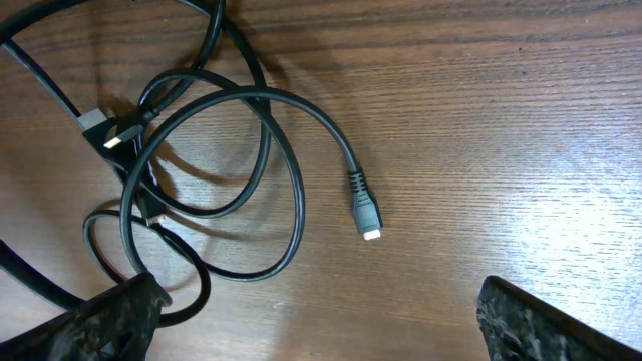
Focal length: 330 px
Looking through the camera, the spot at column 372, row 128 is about 174 mm away.
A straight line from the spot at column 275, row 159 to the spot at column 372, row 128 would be 62 mm long.
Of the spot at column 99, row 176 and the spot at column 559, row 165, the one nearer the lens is the spot at column 559, row 165.
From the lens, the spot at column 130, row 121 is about 188 mm away.
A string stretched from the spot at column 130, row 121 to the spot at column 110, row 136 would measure 19 mm.
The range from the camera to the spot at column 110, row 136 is 195 mm.
